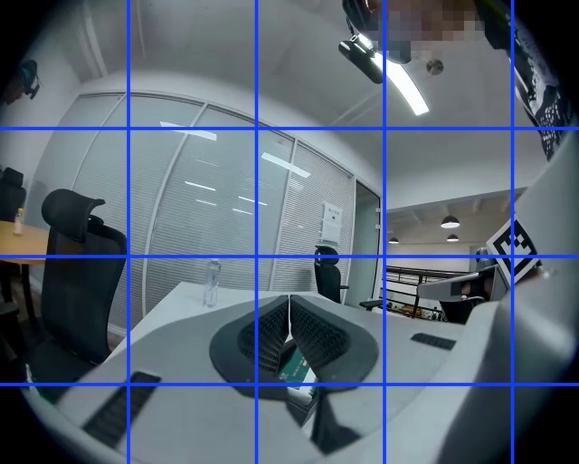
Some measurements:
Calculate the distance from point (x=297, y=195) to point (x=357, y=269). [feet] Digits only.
5.9
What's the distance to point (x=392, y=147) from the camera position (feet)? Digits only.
7.7
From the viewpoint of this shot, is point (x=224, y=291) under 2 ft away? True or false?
False.
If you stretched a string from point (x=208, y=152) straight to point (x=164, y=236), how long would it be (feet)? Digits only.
2.6
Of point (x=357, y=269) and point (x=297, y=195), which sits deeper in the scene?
point (x=357, y=269)
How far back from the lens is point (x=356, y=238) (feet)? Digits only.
7.9
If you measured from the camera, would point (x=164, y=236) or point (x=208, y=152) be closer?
point (x=164, y=236)
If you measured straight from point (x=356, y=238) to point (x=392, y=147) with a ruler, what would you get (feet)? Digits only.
7.5
